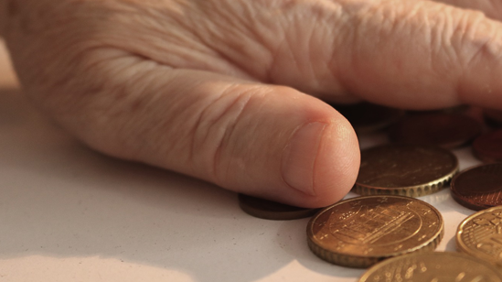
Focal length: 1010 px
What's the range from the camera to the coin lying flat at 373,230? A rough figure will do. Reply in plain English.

The camera's distance to the coin lying flat at 373,230 comes out to 176 mm.

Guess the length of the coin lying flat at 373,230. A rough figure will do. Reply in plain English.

The length of the coin lying flat at 373,230 is about 24 mm.

